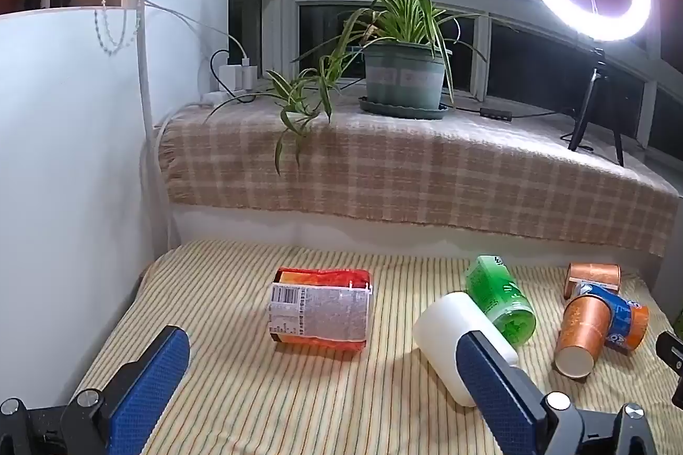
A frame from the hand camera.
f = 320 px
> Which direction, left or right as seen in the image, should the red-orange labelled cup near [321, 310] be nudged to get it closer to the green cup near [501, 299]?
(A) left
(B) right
B
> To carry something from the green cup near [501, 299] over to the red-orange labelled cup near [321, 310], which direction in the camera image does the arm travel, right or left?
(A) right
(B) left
B
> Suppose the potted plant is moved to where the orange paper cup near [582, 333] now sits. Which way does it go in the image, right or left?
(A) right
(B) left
A
